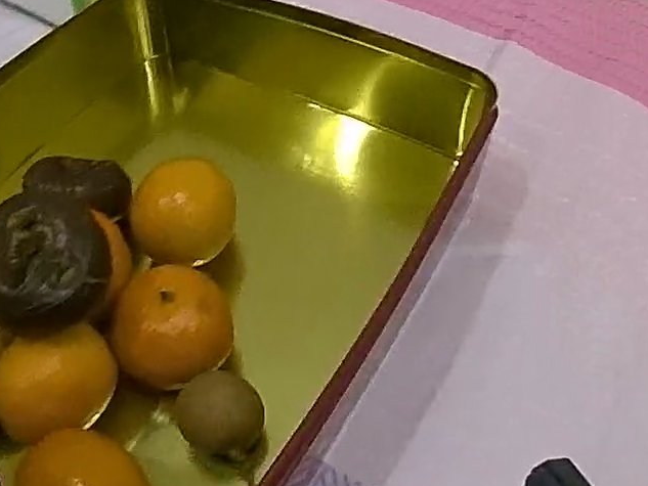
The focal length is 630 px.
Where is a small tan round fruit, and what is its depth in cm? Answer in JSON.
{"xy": [218, 413], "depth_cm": 17.5}
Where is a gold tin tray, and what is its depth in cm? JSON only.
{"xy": [349, 136], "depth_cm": 26.5}
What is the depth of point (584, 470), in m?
0.179
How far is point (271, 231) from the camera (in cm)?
23.8
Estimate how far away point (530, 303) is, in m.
0.217
